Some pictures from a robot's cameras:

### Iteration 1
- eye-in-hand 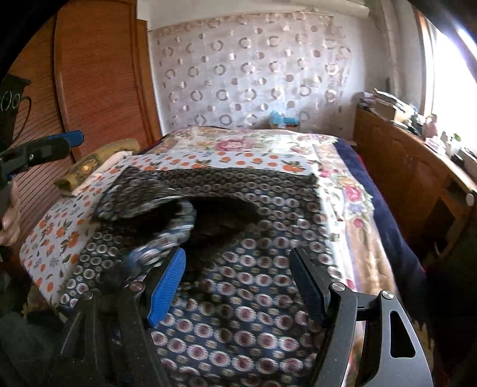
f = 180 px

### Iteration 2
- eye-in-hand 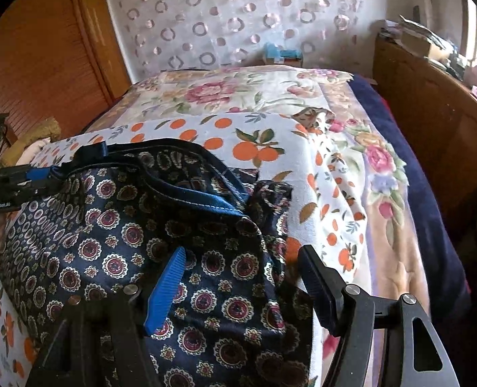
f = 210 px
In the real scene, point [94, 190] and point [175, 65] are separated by 2.15 m, point to point.
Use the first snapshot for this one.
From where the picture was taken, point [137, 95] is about 1.06 m away.
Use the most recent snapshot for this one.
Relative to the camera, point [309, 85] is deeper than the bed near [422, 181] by 0.43 m.
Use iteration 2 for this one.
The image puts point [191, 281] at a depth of 0.12 m.
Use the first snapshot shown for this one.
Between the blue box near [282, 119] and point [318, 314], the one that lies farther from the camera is the blue box near [282, 119].
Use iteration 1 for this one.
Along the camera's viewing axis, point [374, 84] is 1.43 m out.
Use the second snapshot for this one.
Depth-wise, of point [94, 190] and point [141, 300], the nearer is point [141, 300].
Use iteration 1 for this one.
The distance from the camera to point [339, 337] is 0.05 m.
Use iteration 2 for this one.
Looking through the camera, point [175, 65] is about 1.79 m away.
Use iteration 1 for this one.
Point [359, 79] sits 1.47 m from the camera.
